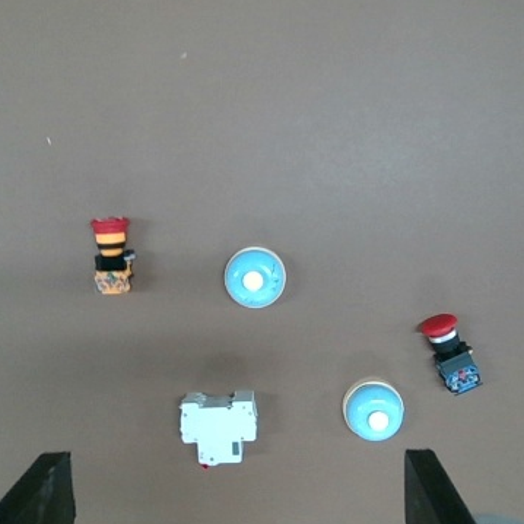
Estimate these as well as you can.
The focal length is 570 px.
Ignoring sideways offset, the blue bells at (256, 279) are ahead of the fingertips along the tool axis by 39.8 centimetres.
